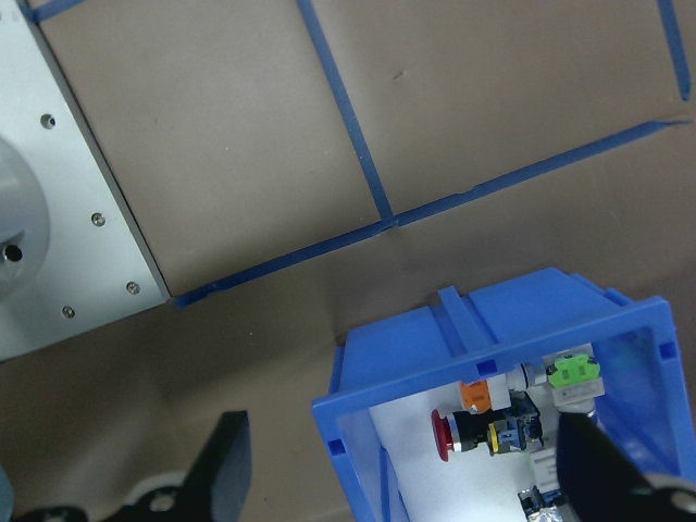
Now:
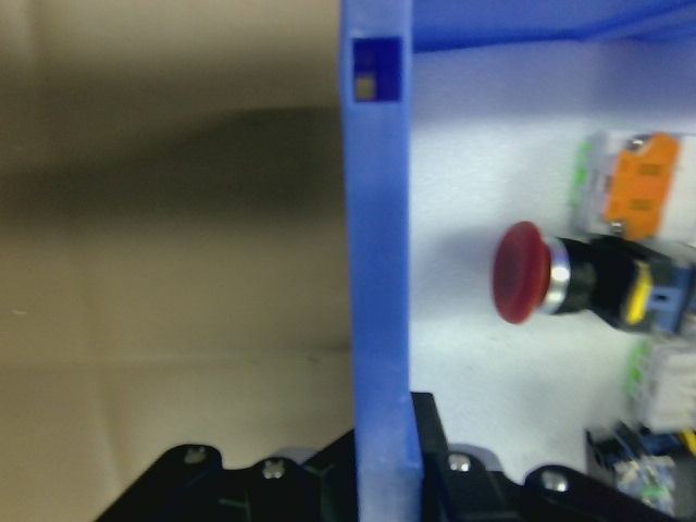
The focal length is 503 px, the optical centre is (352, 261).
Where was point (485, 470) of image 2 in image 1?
on the gripper
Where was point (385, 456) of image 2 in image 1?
out of view
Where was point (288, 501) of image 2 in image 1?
on the gripper
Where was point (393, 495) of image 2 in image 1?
out of view
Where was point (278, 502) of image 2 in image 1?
on the gripper
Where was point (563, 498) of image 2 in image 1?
on the gripper
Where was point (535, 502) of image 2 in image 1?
on the gripper
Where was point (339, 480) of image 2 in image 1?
moved
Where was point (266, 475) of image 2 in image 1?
on the gripper
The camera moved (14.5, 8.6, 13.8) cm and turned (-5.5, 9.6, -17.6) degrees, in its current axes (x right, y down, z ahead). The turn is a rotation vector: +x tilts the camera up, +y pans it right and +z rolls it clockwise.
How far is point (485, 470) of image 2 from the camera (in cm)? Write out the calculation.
Same point in image 1: it moves with the camera, so can't triangulate
Depth by eye ≈ 10.8 cm
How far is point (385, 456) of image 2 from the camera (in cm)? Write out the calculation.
Same point in image 1: out of view, so can't triangulate
Depth by eye ≈ 11.2 cm
